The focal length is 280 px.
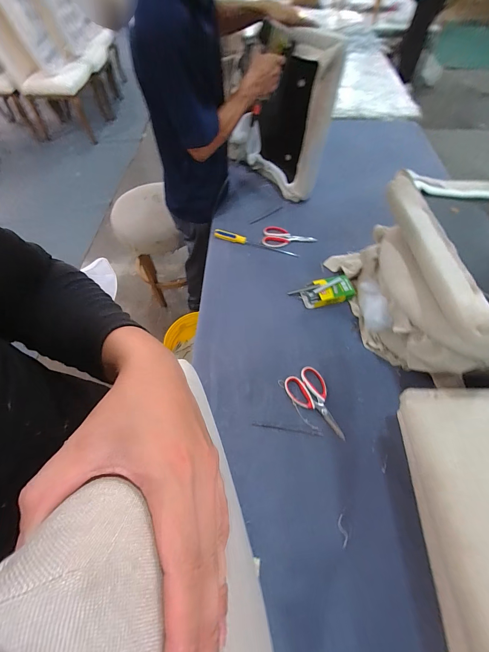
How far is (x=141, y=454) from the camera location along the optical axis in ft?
0.550

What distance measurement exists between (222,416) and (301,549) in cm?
31.3

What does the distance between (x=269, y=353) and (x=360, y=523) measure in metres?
0.424

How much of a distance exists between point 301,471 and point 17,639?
1.956 ft

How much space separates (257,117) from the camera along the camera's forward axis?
938 millimetres

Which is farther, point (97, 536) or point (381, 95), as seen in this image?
point (381, 95)

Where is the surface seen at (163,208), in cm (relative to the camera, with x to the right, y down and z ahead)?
(-38.8, -56.4, 133.1)

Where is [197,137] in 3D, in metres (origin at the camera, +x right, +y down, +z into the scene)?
(-0.148, -0.592, 0.870)

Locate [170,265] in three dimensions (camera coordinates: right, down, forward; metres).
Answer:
(-0.520, -0.427, 1.951)

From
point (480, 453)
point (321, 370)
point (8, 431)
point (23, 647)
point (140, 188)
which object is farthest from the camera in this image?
point (140, 188)

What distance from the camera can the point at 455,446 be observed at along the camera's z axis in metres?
0.473

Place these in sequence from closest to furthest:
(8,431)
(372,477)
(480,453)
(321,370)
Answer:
(8,431) → (480,453) → (372,477) → (321,370)

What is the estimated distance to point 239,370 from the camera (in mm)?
762

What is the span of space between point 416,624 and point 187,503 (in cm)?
64.2

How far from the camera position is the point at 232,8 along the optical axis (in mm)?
883

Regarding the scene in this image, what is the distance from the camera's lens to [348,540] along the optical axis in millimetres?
557

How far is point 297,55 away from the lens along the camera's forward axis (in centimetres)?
84.1

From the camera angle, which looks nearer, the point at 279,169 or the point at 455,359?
the point at 455,359

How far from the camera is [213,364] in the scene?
0.775 m

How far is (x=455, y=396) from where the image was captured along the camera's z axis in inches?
21.70

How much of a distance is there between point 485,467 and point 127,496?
541 mm

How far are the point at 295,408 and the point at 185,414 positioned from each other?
0.537 m

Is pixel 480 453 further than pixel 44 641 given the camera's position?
Yes
